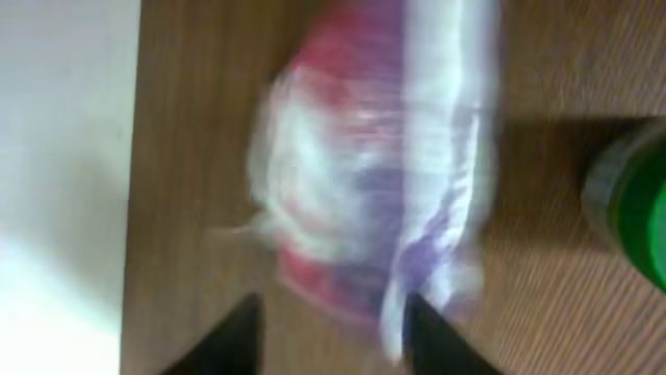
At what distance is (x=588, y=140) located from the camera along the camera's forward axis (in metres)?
0.169

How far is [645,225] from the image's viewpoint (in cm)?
11.1

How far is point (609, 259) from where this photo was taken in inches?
6.77

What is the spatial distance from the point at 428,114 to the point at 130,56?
0.887ft

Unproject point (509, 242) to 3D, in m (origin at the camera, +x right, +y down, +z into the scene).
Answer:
(0.102, 0.032, 0.191)

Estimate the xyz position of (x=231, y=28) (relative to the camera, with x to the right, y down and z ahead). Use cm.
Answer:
(-7.5, -11.9, 25.5)

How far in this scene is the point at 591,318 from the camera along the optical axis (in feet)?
0.585

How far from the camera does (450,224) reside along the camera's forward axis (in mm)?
204

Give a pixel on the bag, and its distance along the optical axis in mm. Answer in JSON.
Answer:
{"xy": [375, 178], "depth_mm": 221}

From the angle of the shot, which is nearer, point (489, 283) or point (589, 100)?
point (589, 100)

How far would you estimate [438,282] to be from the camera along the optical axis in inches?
8.32

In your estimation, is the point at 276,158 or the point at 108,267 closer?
the point at 276,158

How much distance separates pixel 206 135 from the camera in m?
0.280

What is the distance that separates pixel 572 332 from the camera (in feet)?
0.599

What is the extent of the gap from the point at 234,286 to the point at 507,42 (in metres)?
0.264

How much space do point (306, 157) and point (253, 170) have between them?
49mm

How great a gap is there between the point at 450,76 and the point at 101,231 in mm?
341

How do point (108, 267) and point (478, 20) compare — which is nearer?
point (478, 20)
